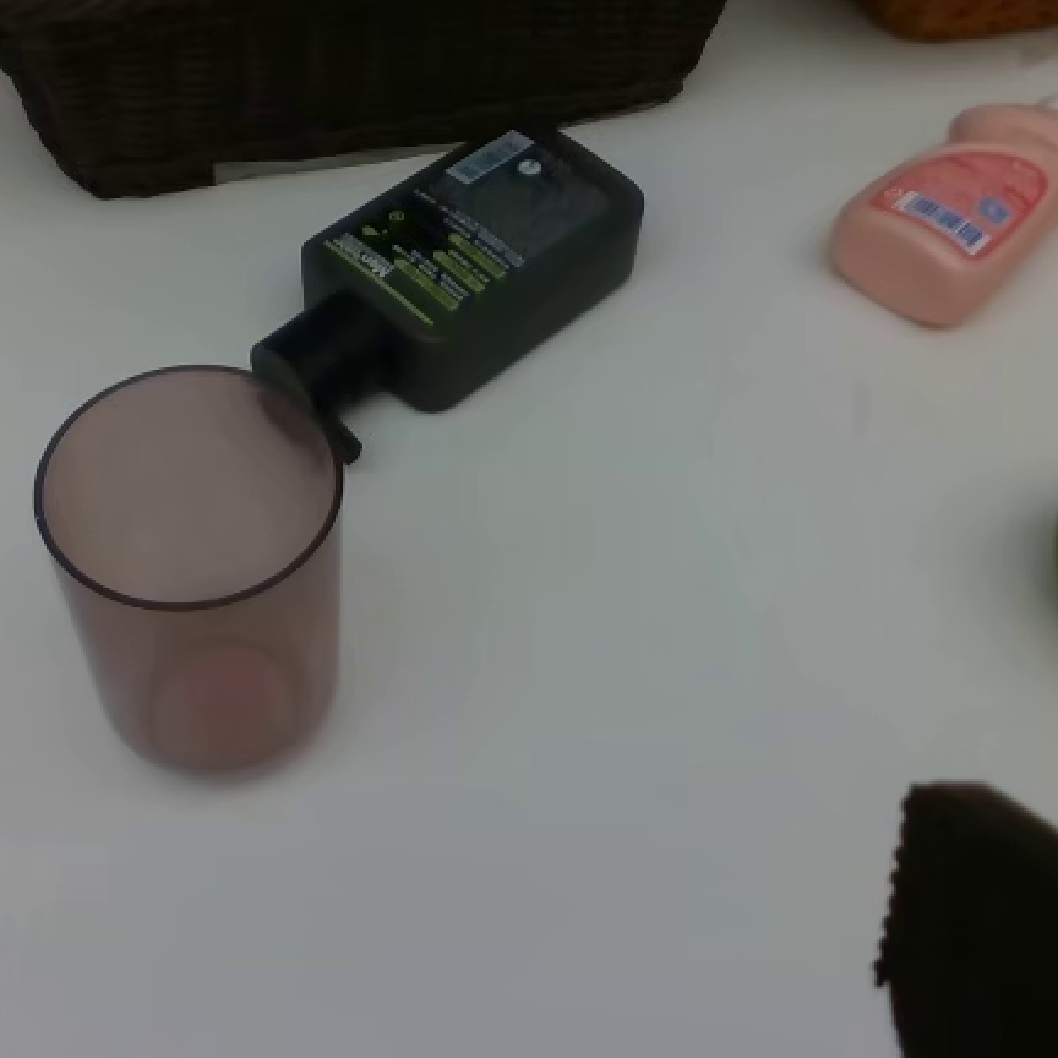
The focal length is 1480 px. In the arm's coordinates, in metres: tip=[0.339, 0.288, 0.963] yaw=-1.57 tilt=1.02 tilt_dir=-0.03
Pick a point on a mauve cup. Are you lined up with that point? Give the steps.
Mauve cup: at (192, 571)
Where the gripper would land, going straight down: below the picture
Gap right in the picture ~ -0.044 m
Gap up in the picture ~ 0.159 m
Picture right, in the arm's axes = (cos(yaw), sin(yaw)) = (cos(-1.57), sin(-1.57)) = (0.001, -1.000)
Picture up, in the arm's axes = (-sin(yaw), cos(yaw)) = (1.000, 0.001)
Move = gap right * picture right + gap up * picture up = -0.044 * (0.001, -1.000) + 0.159 * (1.000, 0.001) = (0.159, 0.044) m
Goal = tip + move = (0.339, 0.288) + (0.159, 0.044) = (0.498, 0.332) m
Distance to move = sqrt(0.159**2 + 0.044**2) = 0.165 m
Lined up (within 0.02 m)? 0.165 >= 0.02, so no
